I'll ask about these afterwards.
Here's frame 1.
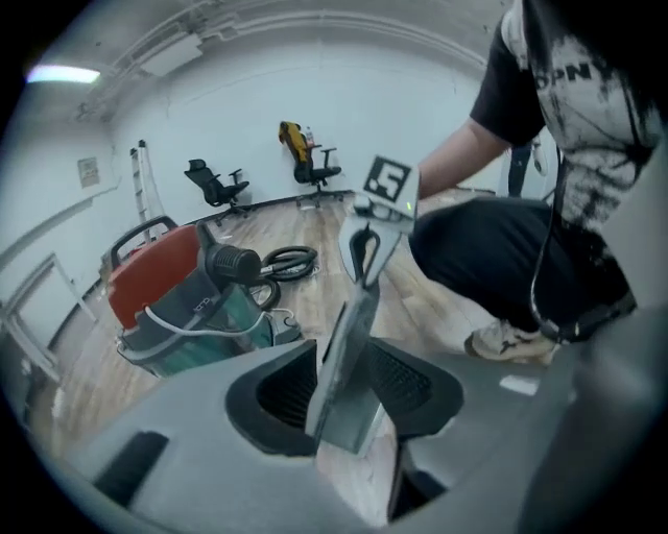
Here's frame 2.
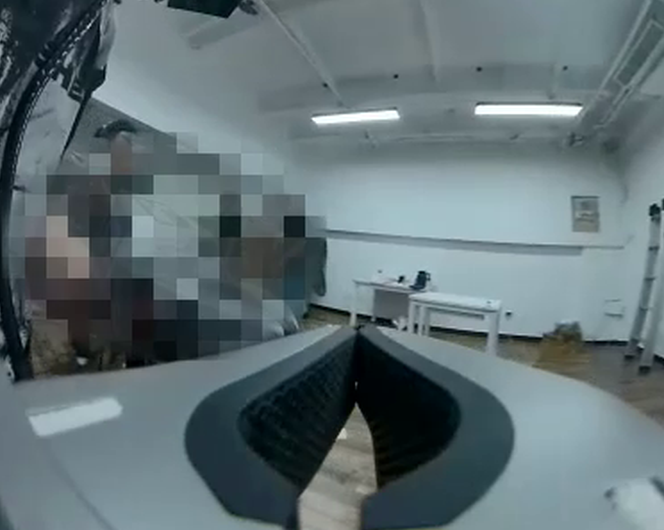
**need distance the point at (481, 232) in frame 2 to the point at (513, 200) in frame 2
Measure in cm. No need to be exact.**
about 73 cm

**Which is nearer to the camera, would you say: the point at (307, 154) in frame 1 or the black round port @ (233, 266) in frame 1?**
the black round port @ (233, 266) in frame 1

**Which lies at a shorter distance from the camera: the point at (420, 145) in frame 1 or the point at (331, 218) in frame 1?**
the point at (331, 218) in frame 1

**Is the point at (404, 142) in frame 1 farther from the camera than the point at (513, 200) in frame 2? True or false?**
false

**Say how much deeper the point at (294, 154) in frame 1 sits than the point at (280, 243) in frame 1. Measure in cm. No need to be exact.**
about 56 cm

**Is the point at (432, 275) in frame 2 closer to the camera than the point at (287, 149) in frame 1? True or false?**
false

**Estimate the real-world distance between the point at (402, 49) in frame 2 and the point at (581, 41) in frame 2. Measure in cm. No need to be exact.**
about 205 cm

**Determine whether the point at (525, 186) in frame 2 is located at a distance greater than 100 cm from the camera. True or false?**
true

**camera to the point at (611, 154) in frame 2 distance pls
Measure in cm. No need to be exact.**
about 270 cm

